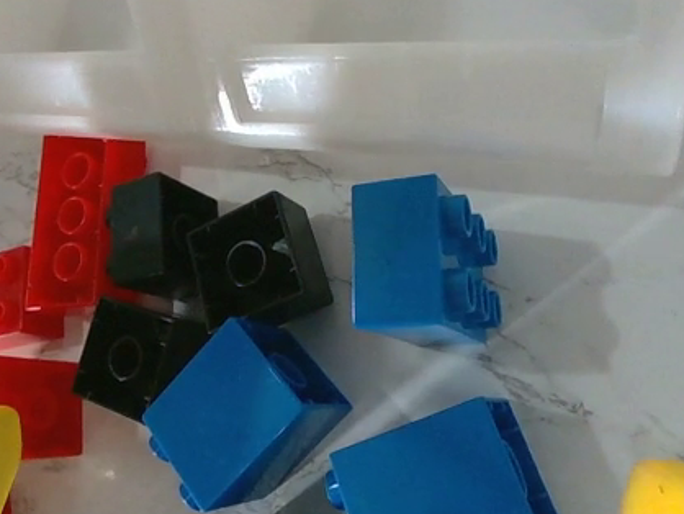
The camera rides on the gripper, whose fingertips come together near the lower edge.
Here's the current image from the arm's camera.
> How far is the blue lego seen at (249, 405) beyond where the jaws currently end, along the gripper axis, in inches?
That'd be 2.3 inches.
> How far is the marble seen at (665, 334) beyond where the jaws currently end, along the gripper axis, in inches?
That'd be 2.3 inches.
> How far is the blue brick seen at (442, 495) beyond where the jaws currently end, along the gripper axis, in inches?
That'd be 1.2 inches.
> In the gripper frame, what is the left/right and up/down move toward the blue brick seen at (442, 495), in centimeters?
You'd move 2.9 centimeters to the right and 3.3 centimeters down.
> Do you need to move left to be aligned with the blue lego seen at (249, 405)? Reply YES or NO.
YES
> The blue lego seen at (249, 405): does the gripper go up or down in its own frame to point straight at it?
To aim directly at the blue lego seen at (249, 405), the end effector must shift, in its own frame, down.
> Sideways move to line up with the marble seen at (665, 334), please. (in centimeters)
Roughly 8.4 centimeters to the right.
